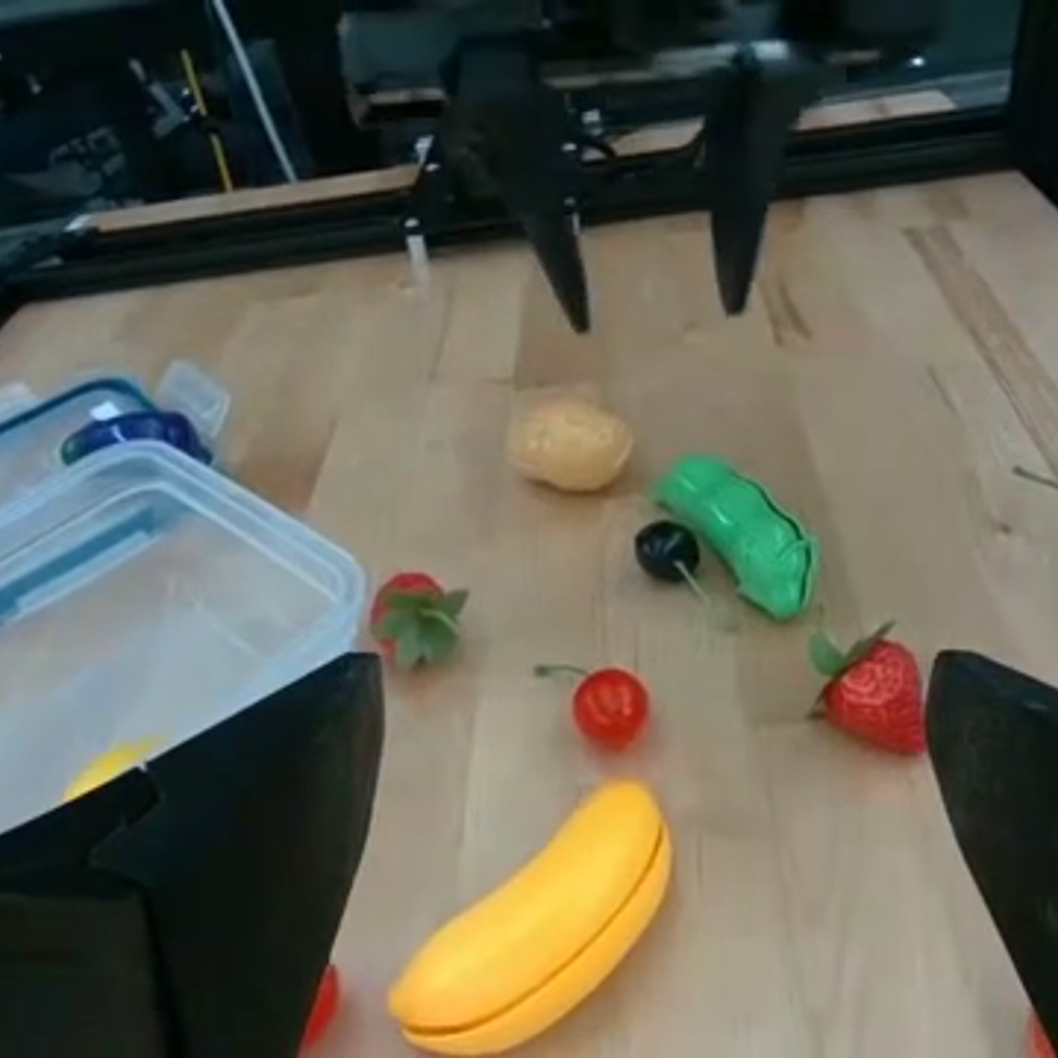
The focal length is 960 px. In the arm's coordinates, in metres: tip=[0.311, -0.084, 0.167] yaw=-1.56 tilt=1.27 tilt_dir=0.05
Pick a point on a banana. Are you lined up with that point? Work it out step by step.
Banana: pixel (524, 953)
Going straight down, the gripper lands: below the picture
Error right in the picture ≈ -0.032 m
Error up in the picture ≈ 0.052 m
Picture right, in the arm's axes = (cos(yaw), sin(yaw)) = (cos(-1.56), sin(-1.56)) = (0.011, -1.000)
Picture up, in the arm's axes = (-sin(yaw), cos(yaw)) = (1.000, 0.011)
Move = error right · picture right + error up · picture up = -0.032 · (0.011, -1.000) + 0.052 · (1.000, 0.011) = (0.052, 0.033) m
Goal = tip + move = (0.311, -0.084) + (0.052, 0.033) = (0.363, -0.051) m
Length of the move = √(0.052² + 0.033²) = 0.062 m
Lined up (within 0.02 m)? 0.062 ≥ 0.02, so no
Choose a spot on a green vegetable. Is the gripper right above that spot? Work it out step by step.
Green vegetable: pixel (706, 495)
Going straight down, the gripper lands: below the picture
Error right in the picture ≈ 0.036 m
Error up in the picture ≈ 0.235 m
Picture right, in the arm's axes = (cos(yaw), sin(yaw)) = (cos(-1.56), sin(-1.56)) = (0.011, -1.000)
Picture up, in the arm's axes = (-sin(yaw), cos(yaw)) = (1.000, 0.011)
Move = error right · picture right + error up · picture up = 0.036 · (0.011, -1.000) + 0.235 · (1.000, 0.011) = (0.235, -0.033) m
Goal = tip + move = (0.311, -0.084) + (0.235, -0.033) = (0.546, -0.117) m
Length of the move = √(0.235² + (-0.033)²) = 0.237 m
Lined up (within 0.02 m)? 0.237 ≥ 0.02, so no
